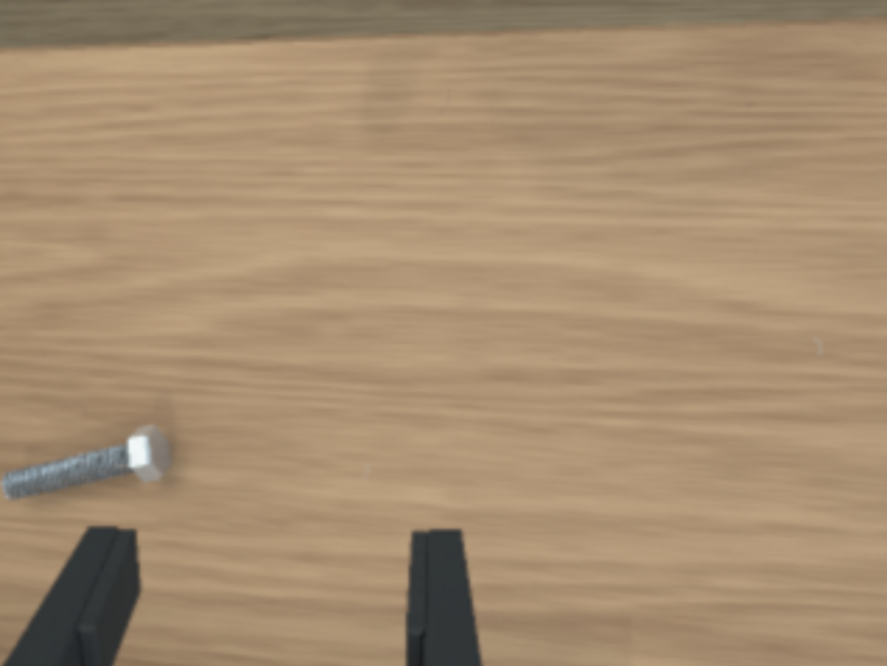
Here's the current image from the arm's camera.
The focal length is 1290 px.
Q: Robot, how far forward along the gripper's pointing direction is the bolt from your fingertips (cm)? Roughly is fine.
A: 8 centimetres
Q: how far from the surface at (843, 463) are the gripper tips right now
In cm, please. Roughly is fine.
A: 11 centimetres
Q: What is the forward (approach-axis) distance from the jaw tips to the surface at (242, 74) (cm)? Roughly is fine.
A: 13 centimetres
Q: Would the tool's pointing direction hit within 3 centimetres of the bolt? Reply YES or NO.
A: NO
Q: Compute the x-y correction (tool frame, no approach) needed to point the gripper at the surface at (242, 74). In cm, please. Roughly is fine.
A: 2 centimetres to the left, 3 centimetres up
